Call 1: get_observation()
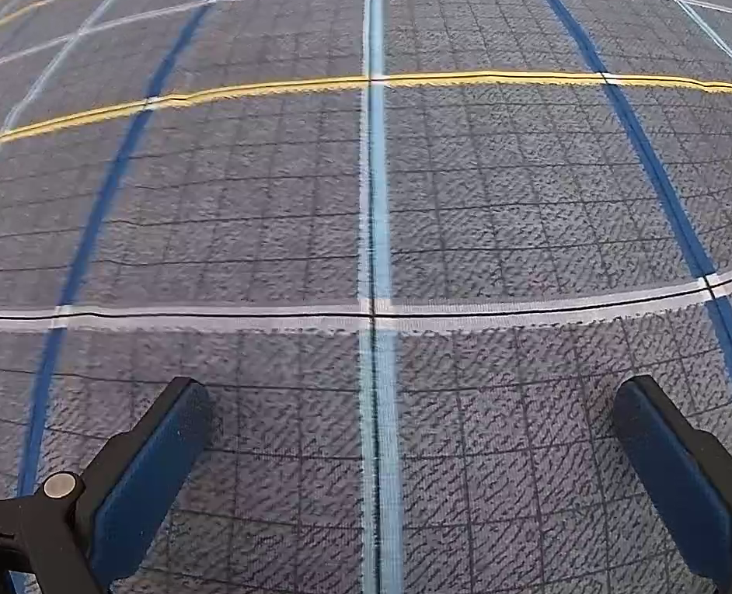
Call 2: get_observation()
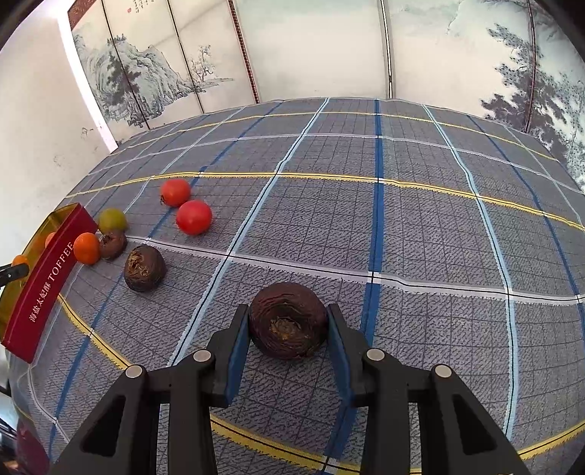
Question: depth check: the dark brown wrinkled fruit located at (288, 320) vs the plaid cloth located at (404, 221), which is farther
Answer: The plaid cloth

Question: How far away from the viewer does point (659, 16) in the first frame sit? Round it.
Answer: 0.22 meters

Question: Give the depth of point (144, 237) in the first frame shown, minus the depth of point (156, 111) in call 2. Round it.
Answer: -0.98 meters

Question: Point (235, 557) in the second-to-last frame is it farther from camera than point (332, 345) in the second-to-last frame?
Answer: No

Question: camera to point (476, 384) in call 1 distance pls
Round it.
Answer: 0.12 meters

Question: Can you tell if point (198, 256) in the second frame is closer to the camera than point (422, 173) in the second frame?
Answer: Yes

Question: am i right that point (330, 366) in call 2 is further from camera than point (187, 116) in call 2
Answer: No

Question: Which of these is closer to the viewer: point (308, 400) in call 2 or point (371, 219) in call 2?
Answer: Point (308, 400) in call 2

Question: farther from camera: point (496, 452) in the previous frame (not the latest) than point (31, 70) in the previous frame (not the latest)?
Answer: No

